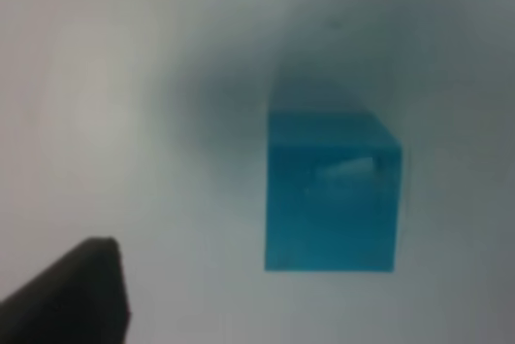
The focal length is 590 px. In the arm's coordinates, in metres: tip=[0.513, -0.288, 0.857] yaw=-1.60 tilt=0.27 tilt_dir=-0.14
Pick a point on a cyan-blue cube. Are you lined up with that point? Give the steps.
Cyan-blue cube: pixel (333, 161)
Where the gripper would land: (309, 189)
Gap right in the picture: about 0.007 m
Gap up in the picture: about 0.008 m
Picture right, in the arm's axes = (cos(yaw), sin(yaw)) = (cos(-1.60), sin(-1.60)) = (-0.029, -1.000)
Picture up, in the arm's axes = (-sin(yaw), cos(yaw)) = (1.000, -0.029)
Move = gap right * picture right + gap up * picture up = 0.007 * (-0.029, -1.000) + 0.008 * (1.000, -0.029) = (0.008, -0.007) m
New position = tip + move = (0.513, -0.288) + (0.008, -0.007) = (0.521, -0.295) m
Length of the move = sqrt(0.008^2 + (-0.007)^2) = 0.011 m
Lined up (within 0.02 m)? 0.011 < 0.02, so yes
